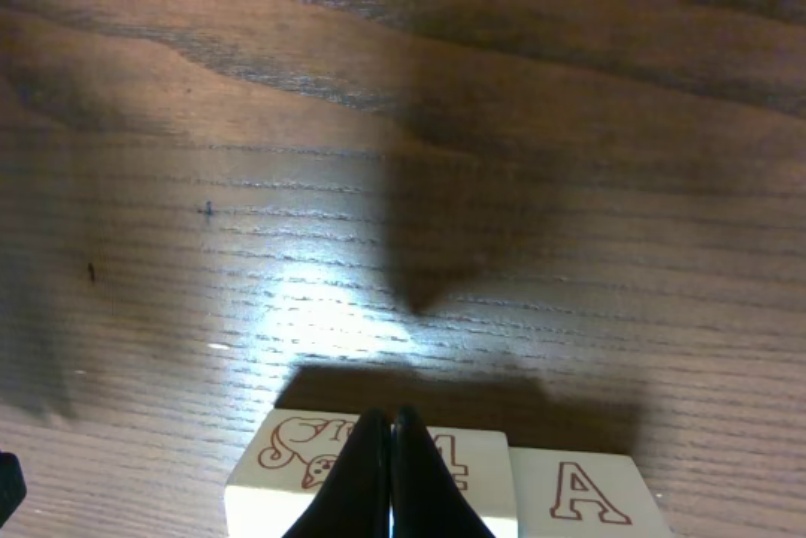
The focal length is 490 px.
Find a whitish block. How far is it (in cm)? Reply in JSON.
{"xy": [585, 499], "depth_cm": 10.3}
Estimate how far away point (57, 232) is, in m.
0.12
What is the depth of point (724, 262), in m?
0.10
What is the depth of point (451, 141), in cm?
10.2
